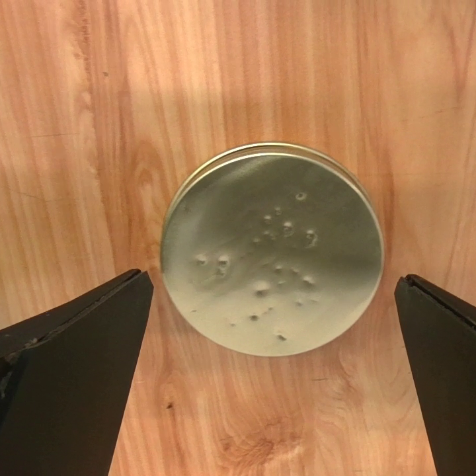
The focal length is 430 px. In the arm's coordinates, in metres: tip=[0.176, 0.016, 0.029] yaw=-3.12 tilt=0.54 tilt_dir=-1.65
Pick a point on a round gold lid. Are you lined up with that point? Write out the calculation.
Round gold lid: pixel (273, 248)
Where the gripper would land: (269, 273)
Offset right in the image: about 0.001 m
Offset up in the image: about 0.010 m
Image right, in the arm's axes = (cos(yaw), sin(yaw)) = (cos(-3.12), sin(-3.12)) = (-1.000, -0.022)
Image up, in the arm's axes = (-sin(yaw), cos(yaw)) = (0.022, -1.000)
Move = offset right * image right + offset up * image up = 0.001 * (-1.000, -0.022) + 0.010 * (0.022, -1.000) = (-0.001, -0.010) m
Goal = tip + move = (0.176, 0.016) + (-0.001, -0.010) = (0.175, 0.006) m
Distance to move = sqrt((-0.001)^2 + (-0.010)^2) = 0.010 m
Lined up (within 0.02 m)? 0.010 < 0.02, so yes
